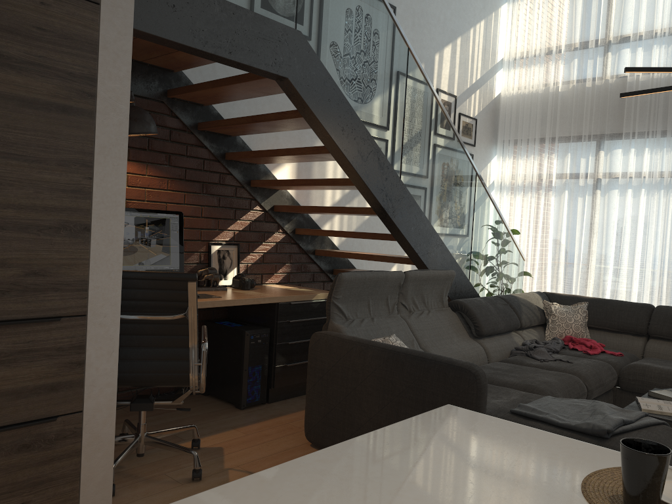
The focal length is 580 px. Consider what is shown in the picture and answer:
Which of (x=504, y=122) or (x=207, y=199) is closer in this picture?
(x=207, y=199)

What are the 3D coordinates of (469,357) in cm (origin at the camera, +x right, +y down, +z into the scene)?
(89, 70, 387)

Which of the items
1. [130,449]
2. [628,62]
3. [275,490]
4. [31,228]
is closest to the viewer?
[275,490]

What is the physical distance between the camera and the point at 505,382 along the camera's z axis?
11.0ft

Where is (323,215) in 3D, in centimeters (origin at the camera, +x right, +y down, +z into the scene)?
(-11, -32, 510)

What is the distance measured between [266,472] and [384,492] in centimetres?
18

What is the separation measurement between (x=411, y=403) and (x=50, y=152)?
1886mm

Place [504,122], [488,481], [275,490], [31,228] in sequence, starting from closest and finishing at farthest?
[275,490]
[488,481]
[31,228]
[504,122]

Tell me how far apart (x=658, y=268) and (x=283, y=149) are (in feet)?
14.4

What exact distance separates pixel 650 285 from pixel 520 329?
2376mm

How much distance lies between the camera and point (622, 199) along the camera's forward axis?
249 inches

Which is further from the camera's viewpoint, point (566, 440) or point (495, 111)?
point (495, 111)

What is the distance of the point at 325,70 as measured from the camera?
10.7ft

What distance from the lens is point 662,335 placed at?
4.56m

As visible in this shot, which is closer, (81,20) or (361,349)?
(81,20)

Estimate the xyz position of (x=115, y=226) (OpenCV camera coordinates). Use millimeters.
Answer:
(-850, -100, 2240)

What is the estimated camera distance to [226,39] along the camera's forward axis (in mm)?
2755

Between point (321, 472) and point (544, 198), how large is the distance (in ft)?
21.4

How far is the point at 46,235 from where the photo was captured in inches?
80.9

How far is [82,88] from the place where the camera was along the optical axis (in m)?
2.11

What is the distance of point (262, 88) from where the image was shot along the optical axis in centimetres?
348

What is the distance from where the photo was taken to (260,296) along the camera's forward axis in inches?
152

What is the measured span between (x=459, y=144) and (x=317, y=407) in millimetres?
2386
